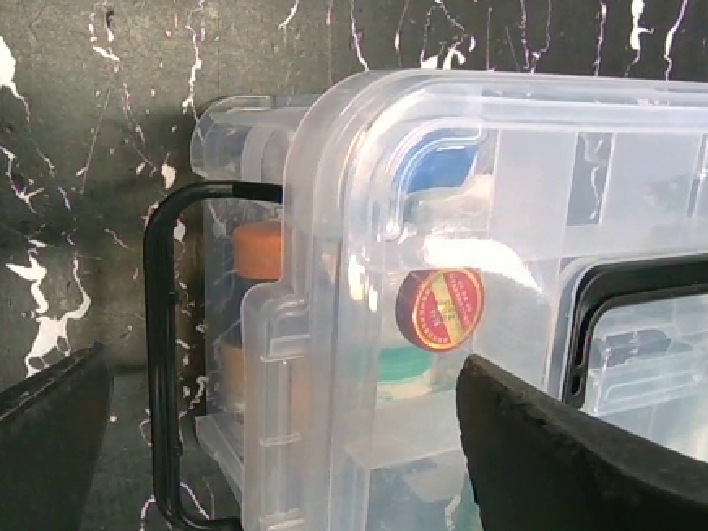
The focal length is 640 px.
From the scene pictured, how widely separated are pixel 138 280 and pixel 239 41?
9.9cm

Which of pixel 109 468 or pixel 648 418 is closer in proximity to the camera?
pixel 648 418

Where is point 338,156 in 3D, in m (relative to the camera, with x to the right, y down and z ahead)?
(-0.003, -0.023, 0.136)

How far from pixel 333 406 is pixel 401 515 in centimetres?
3.8

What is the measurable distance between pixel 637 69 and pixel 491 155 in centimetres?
24.8

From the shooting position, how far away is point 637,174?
169 mm

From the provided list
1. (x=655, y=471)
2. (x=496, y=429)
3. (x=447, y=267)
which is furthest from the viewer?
(x=447, y=267)

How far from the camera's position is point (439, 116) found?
0.134 metres

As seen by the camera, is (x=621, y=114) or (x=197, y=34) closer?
(x=621, y=114)

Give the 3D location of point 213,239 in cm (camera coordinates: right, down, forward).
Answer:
(-5.7, -1.0, 25.4)

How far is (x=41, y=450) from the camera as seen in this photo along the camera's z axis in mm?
104

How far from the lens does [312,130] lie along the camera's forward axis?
14.4cm

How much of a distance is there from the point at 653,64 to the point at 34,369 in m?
0.336

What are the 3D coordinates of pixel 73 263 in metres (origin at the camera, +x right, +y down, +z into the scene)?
(-0.104, -0.001, 0.228)

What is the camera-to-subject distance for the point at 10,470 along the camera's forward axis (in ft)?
0.303

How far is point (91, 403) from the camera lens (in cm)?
13.1

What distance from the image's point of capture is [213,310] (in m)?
0.259

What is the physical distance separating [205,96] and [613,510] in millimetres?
205

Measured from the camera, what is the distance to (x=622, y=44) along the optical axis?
33.8cm

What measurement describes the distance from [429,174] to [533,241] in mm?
36

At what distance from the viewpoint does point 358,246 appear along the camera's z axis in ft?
0.447

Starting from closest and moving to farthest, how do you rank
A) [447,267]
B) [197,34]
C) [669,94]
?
[447,267]
[669,94]
[197,34]

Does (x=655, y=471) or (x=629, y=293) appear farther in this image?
(x=629, y=293)
